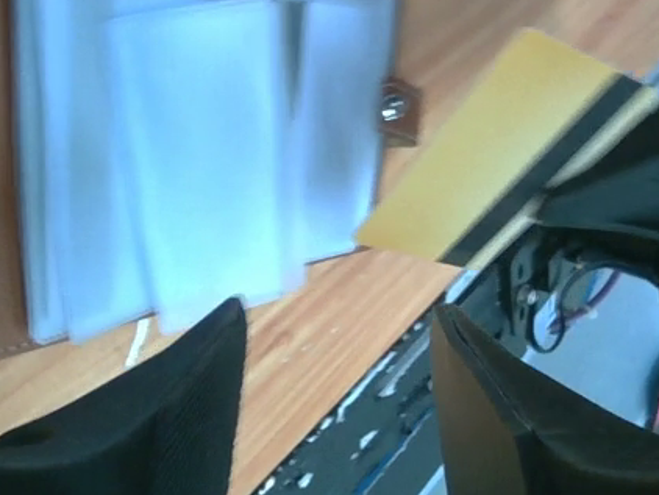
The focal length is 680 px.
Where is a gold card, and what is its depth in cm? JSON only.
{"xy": [498, 150], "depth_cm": 19.6}
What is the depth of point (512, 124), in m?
0.190
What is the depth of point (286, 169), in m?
0.222
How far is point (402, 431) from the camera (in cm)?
36.3
